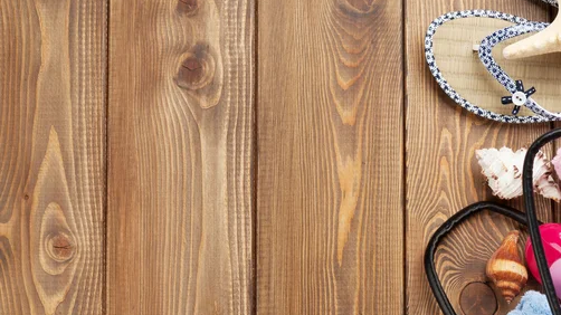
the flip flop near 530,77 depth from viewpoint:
99.2 centimetres
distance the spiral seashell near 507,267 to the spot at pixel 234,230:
24.5 centimetres
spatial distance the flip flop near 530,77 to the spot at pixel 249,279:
31.0 centimetres
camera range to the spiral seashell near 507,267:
96.0 centimetres
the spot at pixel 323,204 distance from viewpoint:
99.3 centimetres
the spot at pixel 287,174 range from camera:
99.4 centimetres
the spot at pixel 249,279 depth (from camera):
99.1 centimetres
